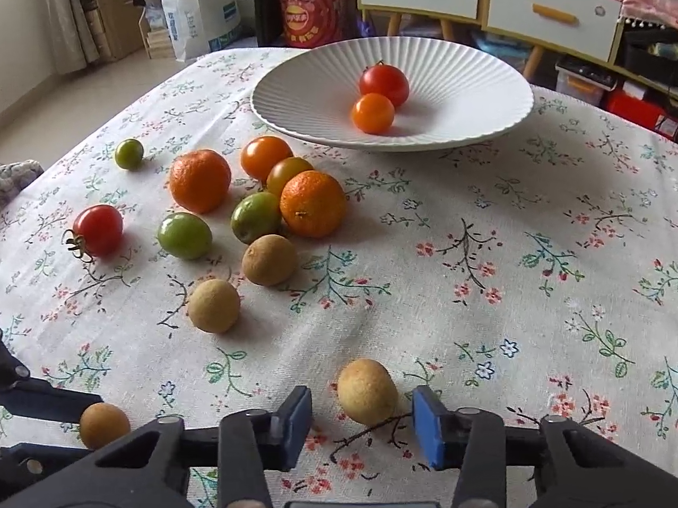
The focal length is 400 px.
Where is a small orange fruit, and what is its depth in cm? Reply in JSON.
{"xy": [312, 204], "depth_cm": 20.6}
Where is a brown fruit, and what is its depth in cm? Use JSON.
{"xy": [268, 262], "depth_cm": 19.5}
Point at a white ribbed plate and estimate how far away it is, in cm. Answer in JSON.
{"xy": [466, 97], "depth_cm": 28.2}
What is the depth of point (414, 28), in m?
1.031
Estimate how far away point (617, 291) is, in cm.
19.6
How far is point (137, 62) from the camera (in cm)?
145.8
